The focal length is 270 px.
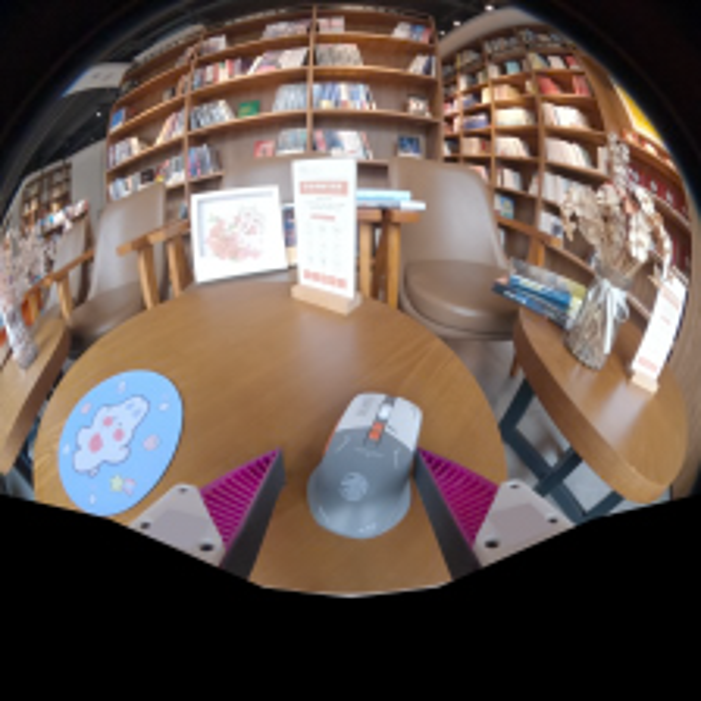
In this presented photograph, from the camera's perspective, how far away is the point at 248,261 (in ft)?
2.49

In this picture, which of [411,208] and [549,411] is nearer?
[549,411]

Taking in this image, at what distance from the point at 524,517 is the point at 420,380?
0.702ft

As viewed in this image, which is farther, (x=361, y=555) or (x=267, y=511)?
(x=361, y=555)

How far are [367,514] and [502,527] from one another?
9.2 centimetres

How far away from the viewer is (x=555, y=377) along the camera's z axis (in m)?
0.28

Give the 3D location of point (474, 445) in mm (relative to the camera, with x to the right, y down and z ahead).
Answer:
(108, 85, 213)

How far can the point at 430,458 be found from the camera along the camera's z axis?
14.0 cm

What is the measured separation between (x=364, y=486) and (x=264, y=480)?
0.05 metres

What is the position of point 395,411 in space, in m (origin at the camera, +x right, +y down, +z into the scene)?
(0.028, 0.039, 0.168)

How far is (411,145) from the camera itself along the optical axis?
58.16 inches

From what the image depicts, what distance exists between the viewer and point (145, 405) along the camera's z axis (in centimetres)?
22.9

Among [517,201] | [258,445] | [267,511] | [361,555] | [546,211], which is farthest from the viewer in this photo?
[517,201]

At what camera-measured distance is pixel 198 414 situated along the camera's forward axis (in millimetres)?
231

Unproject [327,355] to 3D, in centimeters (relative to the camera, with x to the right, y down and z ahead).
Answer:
(-2.7, 0.7, 31.3)

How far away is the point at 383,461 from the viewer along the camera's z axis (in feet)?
0.45

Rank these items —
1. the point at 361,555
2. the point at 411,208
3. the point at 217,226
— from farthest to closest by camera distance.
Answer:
the point at 217,226 > the point at 411,208 > the point at 361,555

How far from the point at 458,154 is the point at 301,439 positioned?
12.817 feet

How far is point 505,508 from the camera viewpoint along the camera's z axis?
0.08m

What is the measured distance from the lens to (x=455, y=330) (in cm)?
65.4

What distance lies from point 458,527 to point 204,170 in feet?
6.93

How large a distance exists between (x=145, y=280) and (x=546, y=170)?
2.67 meters
